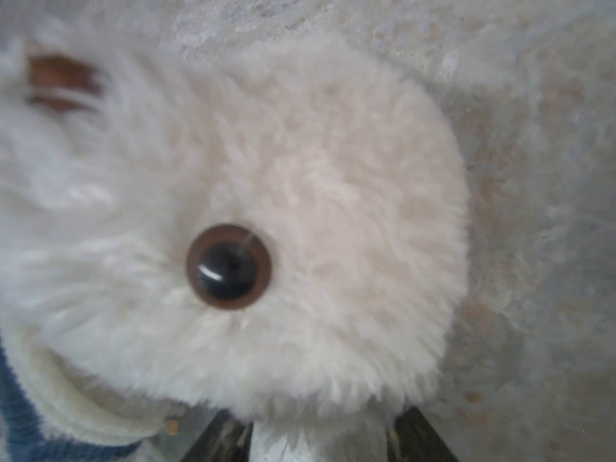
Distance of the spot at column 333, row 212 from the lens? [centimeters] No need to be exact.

7

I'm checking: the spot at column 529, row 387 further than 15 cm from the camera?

No

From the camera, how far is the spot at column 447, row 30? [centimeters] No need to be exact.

14

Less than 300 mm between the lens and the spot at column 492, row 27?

Yes

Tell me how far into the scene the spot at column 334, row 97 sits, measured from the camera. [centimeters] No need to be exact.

8

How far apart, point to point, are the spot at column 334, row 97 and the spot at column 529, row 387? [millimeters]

116

